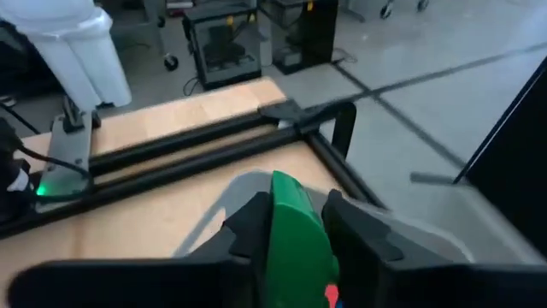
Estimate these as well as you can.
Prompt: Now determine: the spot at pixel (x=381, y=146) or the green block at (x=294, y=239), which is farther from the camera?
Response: The spot at pixel (x=381, y=146) is farther.

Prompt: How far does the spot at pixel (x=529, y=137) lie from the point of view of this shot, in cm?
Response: It's about 111.4 cm away.

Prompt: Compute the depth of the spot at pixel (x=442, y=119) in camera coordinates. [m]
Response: Depth: 1.785 m.

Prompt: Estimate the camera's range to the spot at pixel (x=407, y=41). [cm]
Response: The depth is 264.6 cm.

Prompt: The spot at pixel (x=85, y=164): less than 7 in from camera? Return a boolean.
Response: False

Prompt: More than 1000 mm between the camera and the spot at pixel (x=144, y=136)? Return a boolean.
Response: False

